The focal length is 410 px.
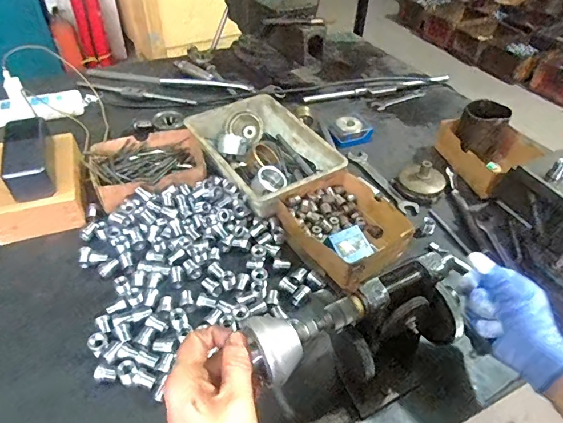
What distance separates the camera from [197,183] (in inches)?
25.38

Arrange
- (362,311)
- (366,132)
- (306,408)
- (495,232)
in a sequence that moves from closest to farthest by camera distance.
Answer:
(362,311)
(306,408)
(495,232)
(366,132)

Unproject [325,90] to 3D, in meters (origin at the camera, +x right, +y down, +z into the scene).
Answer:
(0.099, -0.274, 0.933)

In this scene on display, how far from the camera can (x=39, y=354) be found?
0.48m

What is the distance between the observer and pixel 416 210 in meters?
0.67

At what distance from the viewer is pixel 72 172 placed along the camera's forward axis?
632mm

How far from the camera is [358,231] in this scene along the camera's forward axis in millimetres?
580

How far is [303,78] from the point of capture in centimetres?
100.2

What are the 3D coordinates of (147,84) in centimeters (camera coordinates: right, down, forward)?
(-29.9, -28.4, 92.0)

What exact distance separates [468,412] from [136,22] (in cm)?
225.5

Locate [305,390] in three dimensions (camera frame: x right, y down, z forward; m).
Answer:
(0.026, 0.189, 0.437)

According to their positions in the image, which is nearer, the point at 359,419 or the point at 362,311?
the point at 362,311

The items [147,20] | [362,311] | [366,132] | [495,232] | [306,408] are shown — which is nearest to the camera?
[362,311]

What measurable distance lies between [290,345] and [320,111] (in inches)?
25.80

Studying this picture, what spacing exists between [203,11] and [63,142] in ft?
5.40

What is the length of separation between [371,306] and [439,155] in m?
0.53

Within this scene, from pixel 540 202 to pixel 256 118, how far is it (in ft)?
1.54

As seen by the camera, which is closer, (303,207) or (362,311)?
(362,311)

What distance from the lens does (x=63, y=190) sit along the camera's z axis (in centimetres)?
60.4

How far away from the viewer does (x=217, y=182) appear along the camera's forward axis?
25.82 inches

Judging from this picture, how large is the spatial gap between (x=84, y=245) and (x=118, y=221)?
0.06 m

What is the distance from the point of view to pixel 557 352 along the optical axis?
38.4cm
